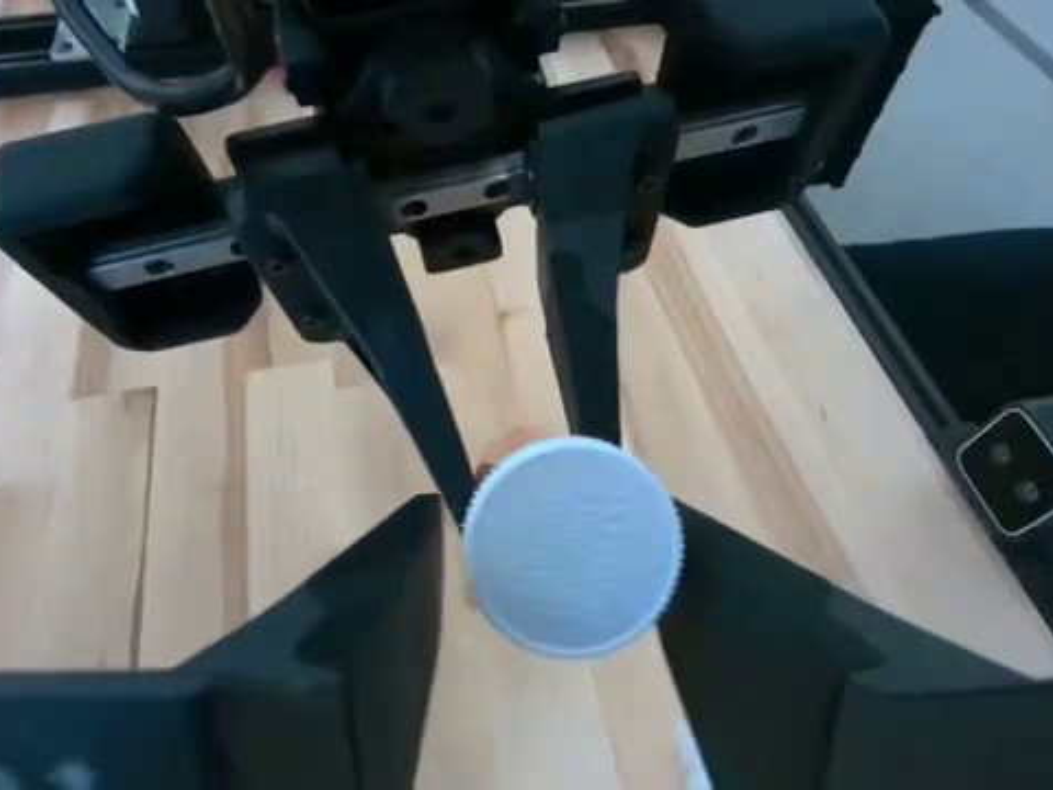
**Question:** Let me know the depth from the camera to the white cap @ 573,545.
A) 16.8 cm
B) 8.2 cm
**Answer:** B

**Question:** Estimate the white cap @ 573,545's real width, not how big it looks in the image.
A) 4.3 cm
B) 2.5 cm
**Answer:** B

